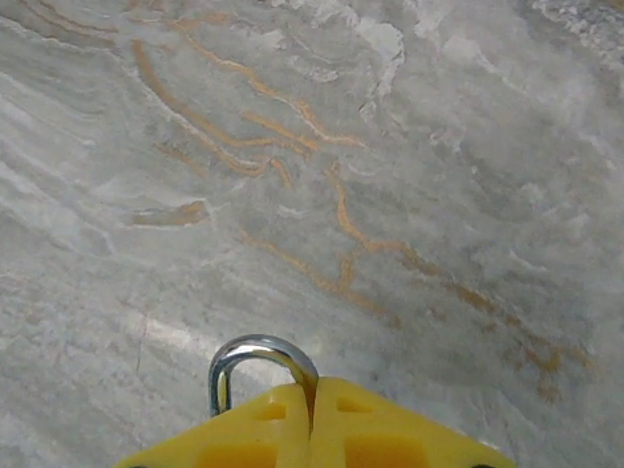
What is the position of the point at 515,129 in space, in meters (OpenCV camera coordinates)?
(0.046, -0.024, 0.117)

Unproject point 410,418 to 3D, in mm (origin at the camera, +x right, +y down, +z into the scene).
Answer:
(15, 27, 77)

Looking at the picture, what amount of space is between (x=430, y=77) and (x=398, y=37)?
0.01 m

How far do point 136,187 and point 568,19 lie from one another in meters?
0.12

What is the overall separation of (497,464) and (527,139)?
0.251 ft

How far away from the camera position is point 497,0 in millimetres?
115

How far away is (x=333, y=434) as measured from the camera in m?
0.07

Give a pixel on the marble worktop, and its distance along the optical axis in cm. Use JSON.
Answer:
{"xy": [475, 94], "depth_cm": 11.9}

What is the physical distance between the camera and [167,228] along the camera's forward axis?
14.7 cm

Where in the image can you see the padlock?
(263,346)

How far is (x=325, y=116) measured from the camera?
5.11 inches

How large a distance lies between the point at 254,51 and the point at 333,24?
0.02m

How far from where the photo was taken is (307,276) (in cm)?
13.6

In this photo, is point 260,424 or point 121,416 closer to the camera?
point 260,424

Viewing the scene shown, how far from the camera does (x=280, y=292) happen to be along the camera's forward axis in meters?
0.14

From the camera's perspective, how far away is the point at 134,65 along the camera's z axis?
144 millimetres

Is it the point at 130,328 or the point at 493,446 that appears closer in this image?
the point at 493,446

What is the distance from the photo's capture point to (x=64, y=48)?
0.493 feet
